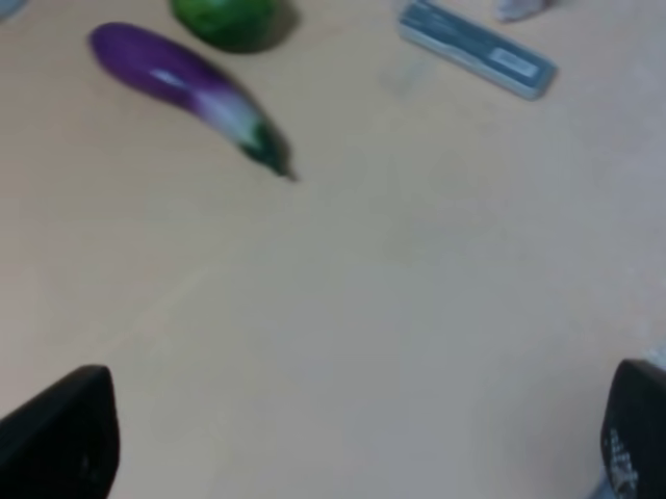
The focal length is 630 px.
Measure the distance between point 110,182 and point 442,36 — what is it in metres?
0.28

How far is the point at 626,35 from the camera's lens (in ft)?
1.62

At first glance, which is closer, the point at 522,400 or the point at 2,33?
the point at 522,400

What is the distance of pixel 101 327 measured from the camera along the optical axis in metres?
0.46

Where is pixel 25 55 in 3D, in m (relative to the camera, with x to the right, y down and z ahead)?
(-0.260, -0.164, 0.529)

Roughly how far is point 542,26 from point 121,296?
38.3 centimetres

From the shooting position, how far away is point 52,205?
0.49 metres

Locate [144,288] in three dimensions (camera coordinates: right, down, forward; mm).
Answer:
(-142, 26, 462)

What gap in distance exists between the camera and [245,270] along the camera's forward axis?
0.46 m

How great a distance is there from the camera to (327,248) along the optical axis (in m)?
0.46

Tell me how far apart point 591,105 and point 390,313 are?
220 mm

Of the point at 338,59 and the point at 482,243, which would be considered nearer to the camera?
the point at 482,243

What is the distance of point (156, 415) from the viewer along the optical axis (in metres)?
0.43

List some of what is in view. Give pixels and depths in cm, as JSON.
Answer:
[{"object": "case", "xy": [478, 50], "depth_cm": 48.4}, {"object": "eggplant", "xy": [188, 87], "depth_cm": 47.1}]

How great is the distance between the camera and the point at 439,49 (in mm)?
494

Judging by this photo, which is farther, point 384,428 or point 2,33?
point 2,33

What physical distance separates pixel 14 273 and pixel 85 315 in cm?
6.6

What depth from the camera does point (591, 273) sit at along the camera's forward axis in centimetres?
44.2
